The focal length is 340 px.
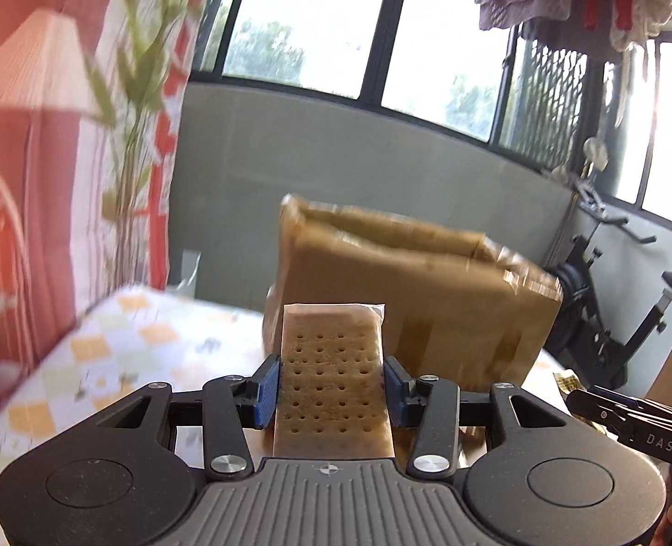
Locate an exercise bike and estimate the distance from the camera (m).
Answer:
(571,301), 1.405 m

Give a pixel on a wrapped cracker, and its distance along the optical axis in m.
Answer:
(332, 375), 0.132 m

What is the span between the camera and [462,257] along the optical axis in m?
0.489

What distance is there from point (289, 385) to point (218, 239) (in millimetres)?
1463

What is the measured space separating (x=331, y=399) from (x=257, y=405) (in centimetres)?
3.8

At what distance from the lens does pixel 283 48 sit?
1.361 meters

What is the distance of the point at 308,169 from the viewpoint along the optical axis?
1454 mm

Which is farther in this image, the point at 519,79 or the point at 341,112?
the point at 519,79

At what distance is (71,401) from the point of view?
282 mm

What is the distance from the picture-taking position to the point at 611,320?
1.388 m

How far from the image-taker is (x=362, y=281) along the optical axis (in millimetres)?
278

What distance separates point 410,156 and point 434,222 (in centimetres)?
35.2

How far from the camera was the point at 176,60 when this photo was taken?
576mm

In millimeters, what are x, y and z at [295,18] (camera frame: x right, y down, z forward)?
(-181, -1213, 1307)

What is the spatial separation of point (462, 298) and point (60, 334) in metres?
0.548

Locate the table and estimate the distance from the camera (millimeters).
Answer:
[152,333], 453 millimeters

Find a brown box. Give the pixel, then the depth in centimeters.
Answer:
[428, 301], 28.8 centimeters

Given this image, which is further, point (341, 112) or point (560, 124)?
point (560, 124)

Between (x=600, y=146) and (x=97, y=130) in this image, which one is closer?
(x=97, y=130)

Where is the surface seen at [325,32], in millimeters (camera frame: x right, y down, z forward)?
(-43, -1149, 1360)

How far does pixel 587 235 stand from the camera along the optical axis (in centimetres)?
141.6
